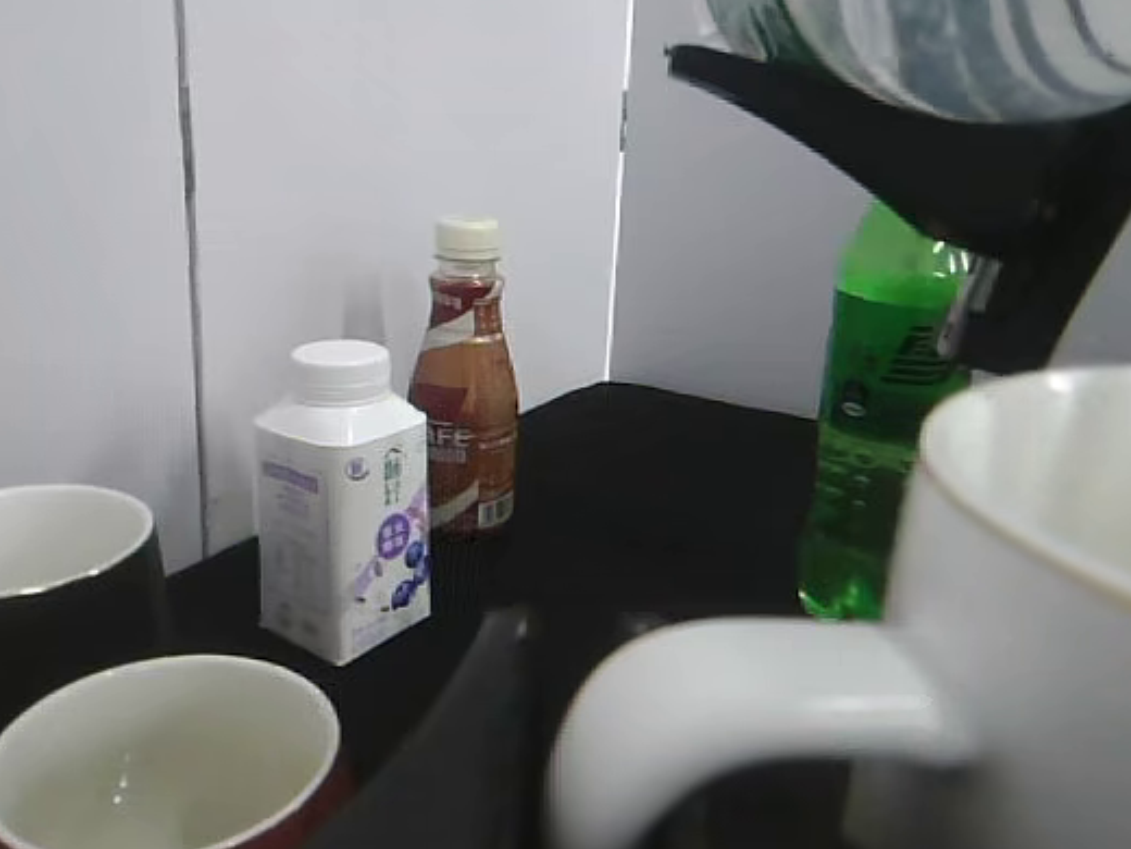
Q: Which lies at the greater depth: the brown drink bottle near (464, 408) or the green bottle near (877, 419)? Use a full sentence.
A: Comparing the brown drink bottle near (464, 408) with the green bottle near (877, 419), the object at greater depth is the brown drink bottle.
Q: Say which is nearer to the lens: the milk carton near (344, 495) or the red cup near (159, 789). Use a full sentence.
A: When the milk carton near (344, 495) and the red cup near (159, 789) are compared by distance to the camera, the closer is the red cup.
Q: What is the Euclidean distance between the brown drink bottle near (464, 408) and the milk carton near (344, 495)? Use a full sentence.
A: The direct distance between the brown drink bottle near (464, 408) and the milk carton near (344, 495) works out to 135 mm.
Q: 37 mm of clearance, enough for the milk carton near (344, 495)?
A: no
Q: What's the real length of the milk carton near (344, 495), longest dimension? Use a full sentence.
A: Judging from the image, the milk carton near (344, 495) is about 140 mm long.
